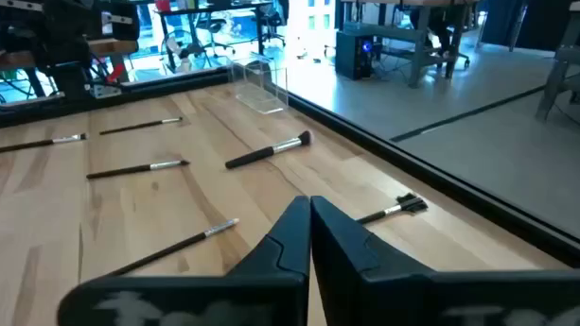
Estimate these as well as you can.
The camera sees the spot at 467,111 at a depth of 2.6 meters.
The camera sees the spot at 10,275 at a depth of 0.3 meters.
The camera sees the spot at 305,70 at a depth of 3.9 meters.
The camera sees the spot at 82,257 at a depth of 0.3 meters.
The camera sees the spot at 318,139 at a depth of 0.5 meters.
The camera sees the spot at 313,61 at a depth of 4.2 meters.
